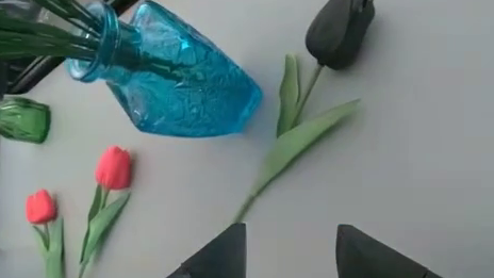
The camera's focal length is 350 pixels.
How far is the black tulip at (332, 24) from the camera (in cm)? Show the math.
Actual size ≈ 3.4 cm
Edge pixels: (315, 16), (363, 40)
Size in pixels = √((363 − 315)² + (40 − 16)²) = 54 px
Depth = focal length × actual size ÷ size in pixels = 350 × 3.4 ÷ 54 = 22.0 cm
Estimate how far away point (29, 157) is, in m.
0.57
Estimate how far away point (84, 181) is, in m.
0.44
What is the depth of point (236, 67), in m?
0.24
